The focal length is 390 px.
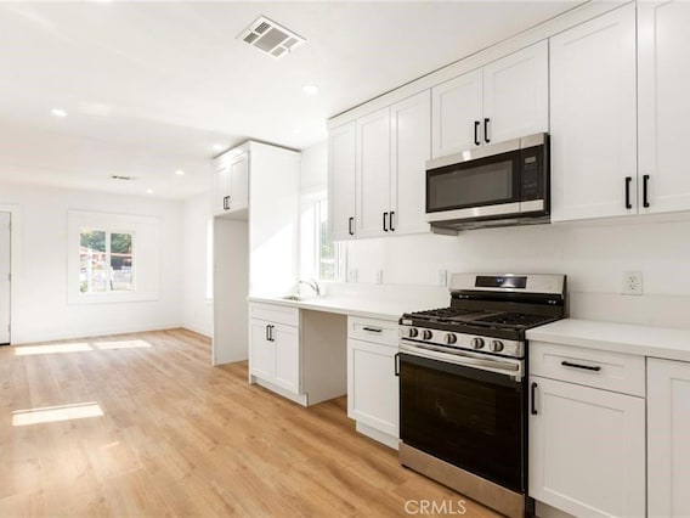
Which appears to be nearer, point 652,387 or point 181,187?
point 652,387

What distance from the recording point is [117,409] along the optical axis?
347cm

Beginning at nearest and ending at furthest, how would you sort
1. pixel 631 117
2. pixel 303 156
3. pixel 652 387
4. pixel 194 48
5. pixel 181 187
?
pixel 652 387
pixel 631 117
pixel 194 48
pixel 303 156
pixel 181 187

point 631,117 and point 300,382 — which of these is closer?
point 631,117

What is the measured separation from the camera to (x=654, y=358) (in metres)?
1.49

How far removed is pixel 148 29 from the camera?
2.25 m

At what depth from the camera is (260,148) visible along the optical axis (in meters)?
4.22

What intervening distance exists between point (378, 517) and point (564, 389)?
1.08 metres

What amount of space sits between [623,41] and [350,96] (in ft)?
5.97

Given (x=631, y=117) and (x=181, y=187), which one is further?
(x=181, y=187)

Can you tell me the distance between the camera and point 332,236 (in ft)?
11.4

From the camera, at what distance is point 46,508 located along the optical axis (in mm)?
2065

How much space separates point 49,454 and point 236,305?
99.5 inches

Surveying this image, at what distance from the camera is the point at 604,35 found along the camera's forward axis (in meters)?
1.87

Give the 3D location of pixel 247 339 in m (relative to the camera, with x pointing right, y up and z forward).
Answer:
(-1.29, -1.07, 5.19)

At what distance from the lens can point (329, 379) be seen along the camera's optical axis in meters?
3.62

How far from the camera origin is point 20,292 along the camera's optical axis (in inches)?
255

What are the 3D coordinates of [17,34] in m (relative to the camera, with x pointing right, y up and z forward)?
(-1.89, 1.30, 2.32)

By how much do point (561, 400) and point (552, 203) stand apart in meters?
1.01

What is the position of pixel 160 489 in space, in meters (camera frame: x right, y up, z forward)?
(-1.02, -1.28, 2.21)

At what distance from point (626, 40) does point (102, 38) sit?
9.27 ft

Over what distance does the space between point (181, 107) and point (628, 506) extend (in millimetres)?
3874

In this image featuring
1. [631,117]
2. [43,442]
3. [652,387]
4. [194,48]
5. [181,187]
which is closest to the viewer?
[652,387]
